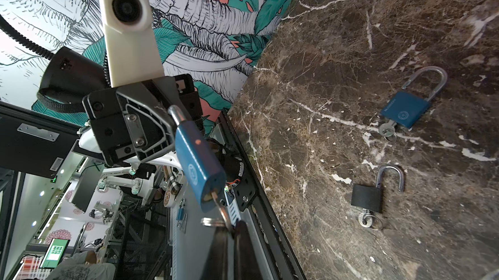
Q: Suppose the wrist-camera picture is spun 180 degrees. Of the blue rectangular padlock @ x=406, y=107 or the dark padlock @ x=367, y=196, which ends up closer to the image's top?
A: the dark padlock
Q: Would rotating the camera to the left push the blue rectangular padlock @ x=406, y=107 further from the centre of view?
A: yes
